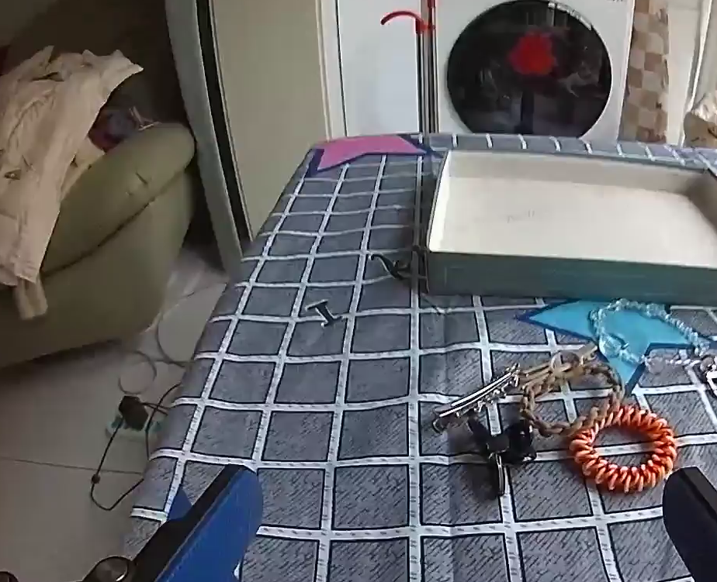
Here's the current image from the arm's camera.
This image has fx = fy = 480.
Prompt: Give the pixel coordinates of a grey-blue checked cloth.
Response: (378, 531)

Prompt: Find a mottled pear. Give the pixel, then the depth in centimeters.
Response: mottled pear not found

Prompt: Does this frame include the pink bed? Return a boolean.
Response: false

